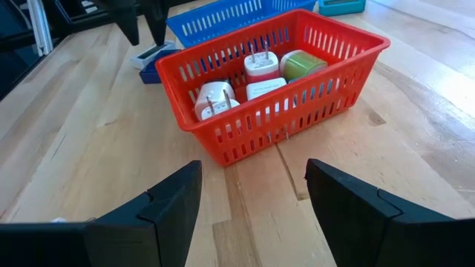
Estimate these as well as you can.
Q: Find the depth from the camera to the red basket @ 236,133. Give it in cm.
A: 16.1 cm
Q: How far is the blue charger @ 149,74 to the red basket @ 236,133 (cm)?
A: 19.3 cm
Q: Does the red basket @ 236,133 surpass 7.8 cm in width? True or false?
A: true
